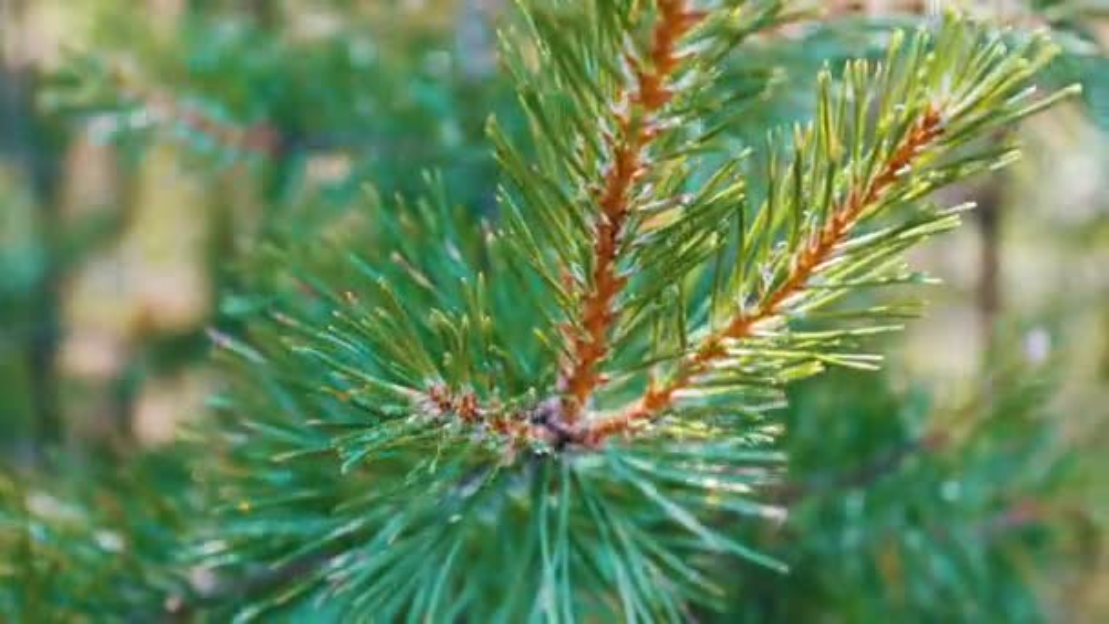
### I'd like the distance from the camera to the orange-brown stem at (776, 294). Report lengths in millimeters. Just the number.
496

### Length of the straight line joining the pine sprig at (860, 188) and pixel (391, 343)? Report lengths in millimeters. Just the number.
119

### Work out which of pixel (537, 471) and pixel (783, 190) is closer to the camera.
pixel (783, 190)

### I want to know how far the pine sprig at (860, 188) is from the camera. Report lengths in millimeters. Just the number.
477

### What's the as-the-crow-flies distance from pixel (537, 471) to the orange-brown stem at (776, 294)? Report lengths in millimeters. Just the number.
105

### Give me the depth of pixel (391, 343). Report lengths in millimeters. Just the number.
490

### 290 mm: is pixel (796, 254) farther than that from the camera? Write 1 for yes and 0 for no.
1

### So how far is pixel (783, 190) from pixel (796, 254)? Report lengths in millimeters. Just the number.
16

